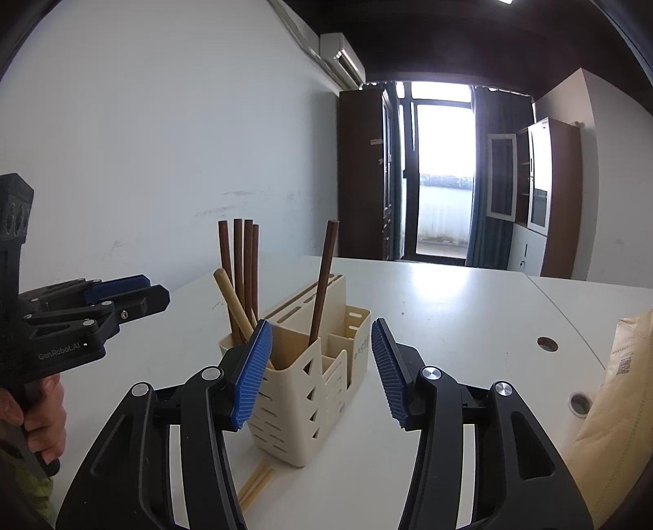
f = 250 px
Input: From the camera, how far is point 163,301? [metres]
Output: 0.141 m
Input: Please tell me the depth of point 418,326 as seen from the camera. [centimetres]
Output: 48.3 cm
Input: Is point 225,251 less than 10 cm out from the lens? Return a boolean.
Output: false
